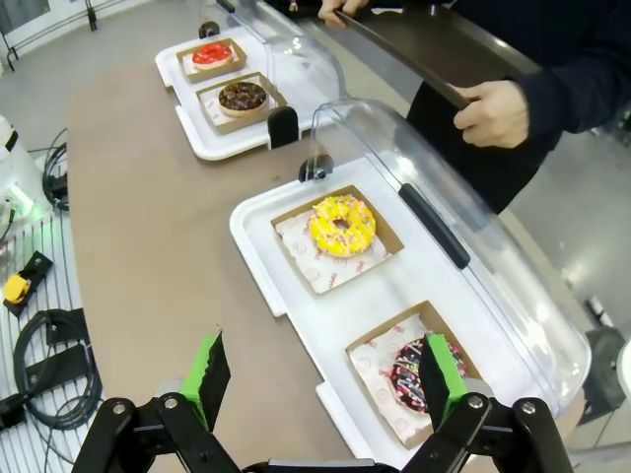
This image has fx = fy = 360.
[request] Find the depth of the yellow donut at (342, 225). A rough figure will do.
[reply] About 51 centimetres from the camera.
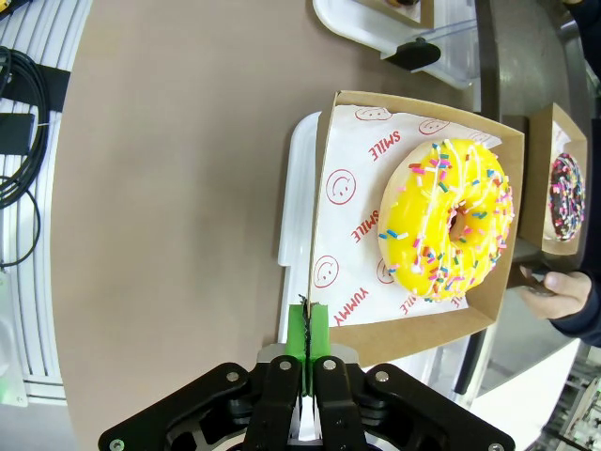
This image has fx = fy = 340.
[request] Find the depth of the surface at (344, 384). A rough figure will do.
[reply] About 9 centimetres from the camera.
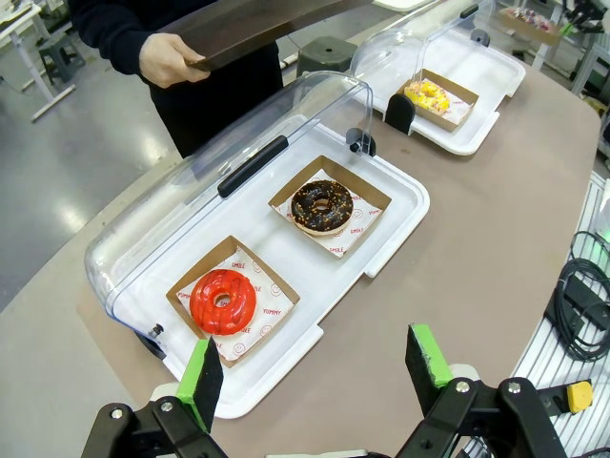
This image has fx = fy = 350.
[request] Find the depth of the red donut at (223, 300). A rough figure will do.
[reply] About 45 centimetres from the camera.
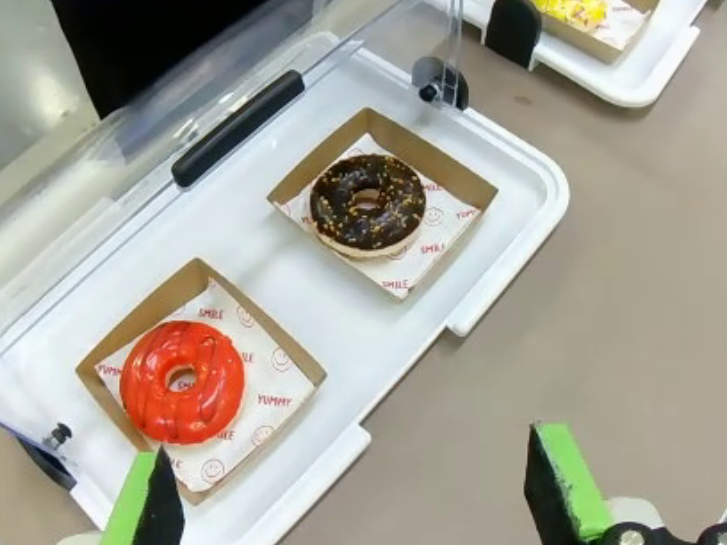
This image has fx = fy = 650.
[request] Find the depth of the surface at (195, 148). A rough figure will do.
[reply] About 33 centimetres from the camera.
